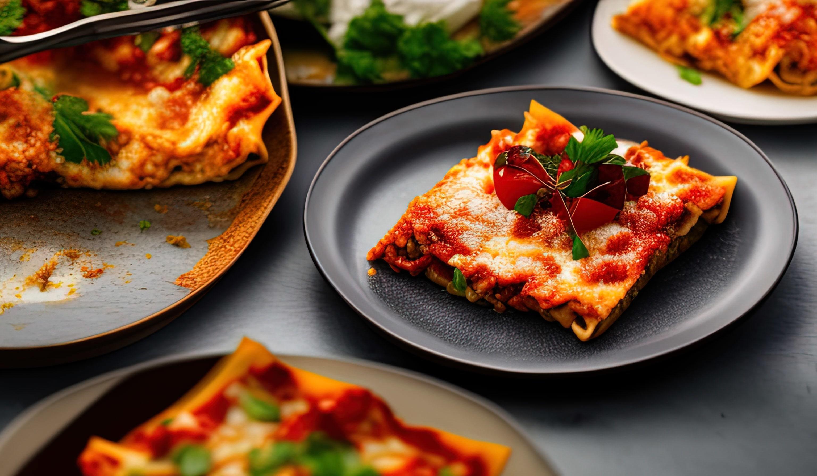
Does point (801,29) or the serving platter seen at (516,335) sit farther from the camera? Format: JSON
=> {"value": "point (801,29)"}
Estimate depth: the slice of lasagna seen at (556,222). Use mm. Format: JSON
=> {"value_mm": 445}
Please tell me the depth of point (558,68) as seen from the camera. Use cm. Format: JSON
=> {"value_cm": 60.4}
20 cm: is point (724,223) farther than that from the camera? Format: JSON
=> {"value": true}
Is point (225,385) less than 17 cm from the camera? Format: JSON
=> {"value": false}
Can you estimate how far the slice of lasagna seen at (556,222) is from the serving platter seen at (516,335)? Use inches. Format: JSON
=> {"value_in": 2.4}
